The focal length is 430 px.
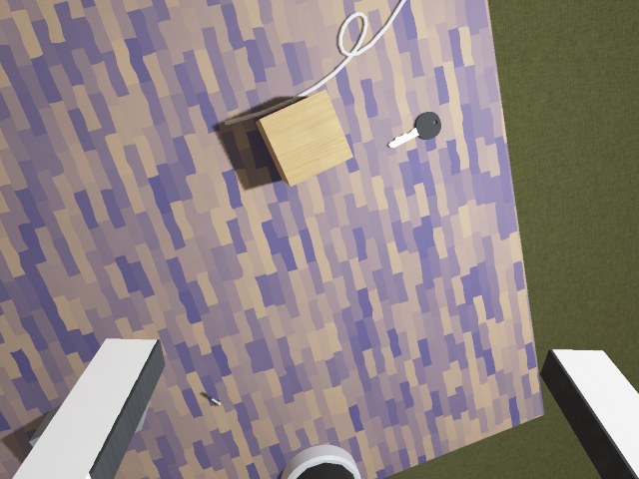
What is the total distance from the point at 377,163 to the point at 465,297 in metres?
0.183

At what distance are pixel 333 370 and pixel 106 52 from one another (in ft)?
1.214

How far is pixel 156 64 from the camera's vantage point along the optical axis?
362 mm

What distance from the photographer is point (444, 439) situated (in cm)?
51.3

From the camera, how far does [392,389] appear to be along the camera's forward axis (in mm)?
482

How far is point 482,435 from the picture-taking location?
0.523m

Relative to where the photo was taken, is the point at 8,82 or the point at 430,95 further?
the point at 430,95

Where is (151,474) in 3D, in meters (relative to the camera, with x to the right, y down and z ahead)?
(-0.176, 0.246, 0.446)

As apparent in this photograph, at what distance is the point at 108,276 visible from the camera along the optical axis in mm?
393

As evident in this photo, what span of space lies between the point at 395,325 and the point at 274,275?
5.76 inches

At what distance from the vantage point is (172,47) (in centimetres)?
36.1

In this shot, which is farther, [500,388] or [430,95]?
[500,388]

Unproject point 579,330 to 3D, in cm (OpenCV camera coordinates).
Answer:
(81.4, 28.6, 133.5)

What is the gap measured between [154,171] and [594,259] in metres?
1.337

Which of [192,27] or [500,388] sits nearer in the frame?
[192,27]

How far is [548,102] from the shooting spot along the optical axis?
1.141 meters

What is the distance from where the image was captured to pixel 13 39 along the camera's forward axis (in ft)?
1.109

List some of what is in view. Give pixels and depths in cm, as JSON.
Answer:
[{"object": "cube", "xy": [305, 138], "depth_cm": 34.3}, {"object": "bolt", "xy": [211, 398], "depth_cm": 43.6}, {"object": "key", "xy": [421, 129], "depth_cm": 41.7}]
